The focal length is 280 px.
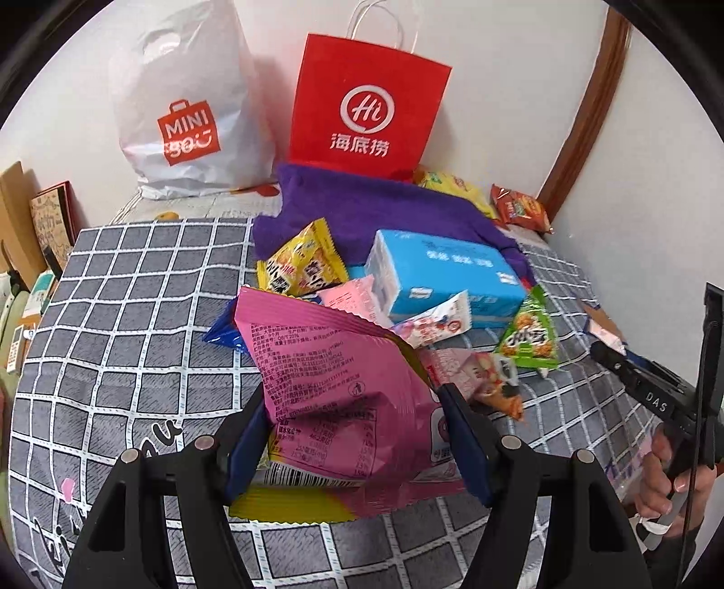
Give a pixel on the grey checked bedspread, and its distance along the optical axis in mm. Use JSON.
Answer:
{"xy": [135, 295], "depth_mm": 211}

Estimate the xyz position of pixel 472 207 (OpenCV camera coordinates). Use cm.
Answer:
(21.7, -20.2, 46.7)

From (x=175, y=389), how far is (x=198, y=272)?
0.128 metres

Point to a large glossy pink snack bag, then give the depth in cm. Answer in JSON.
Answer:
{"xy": [330, 380], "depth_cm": 9.3}

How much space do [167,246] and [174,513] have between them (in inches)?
10.72

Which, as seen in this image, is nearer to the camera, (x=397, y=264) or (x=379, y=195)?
(x=397, y=264)

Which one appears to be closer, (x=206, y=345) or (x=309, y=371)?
(x=309, y=371)

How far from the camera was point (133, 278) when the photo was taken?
0.223m

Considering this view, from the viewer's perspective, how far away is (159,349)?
0.607ft

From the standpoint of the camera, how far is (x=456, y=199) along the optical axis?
0.469 meters

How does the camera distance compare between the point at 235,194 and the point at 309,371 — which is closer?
the point at 309,371

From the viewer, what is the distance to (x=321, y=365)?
0.096 m

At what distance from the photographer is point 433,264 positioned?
24.0cm

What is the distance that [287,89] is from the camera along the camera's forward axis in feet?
1.199

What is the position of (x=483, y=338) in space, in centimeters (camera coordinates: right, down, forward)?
(13.3, 2.5, 27.2)

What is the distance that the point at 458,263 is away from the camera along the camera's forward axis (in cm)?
25.0

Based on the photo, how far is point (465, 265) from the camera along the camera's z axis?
0.252 meters

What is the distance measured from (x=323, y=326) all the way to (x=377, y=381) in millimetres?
31

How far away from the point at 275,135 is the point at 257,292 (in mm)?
457
